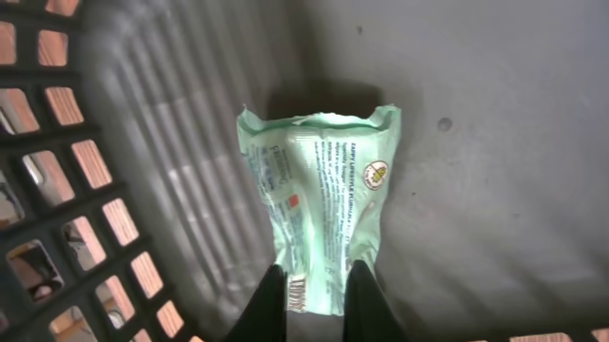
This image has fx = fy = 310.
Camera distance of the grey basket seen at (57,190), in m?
0.146 m
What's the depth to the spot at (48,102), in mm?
150 mm
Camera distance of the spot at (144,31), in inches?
6.4 in
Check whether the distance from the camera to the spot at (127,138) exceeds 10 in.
No
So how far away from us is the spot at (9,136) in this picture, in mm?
133 mm
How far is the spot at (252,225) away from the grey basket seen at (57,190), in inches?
3.9 in
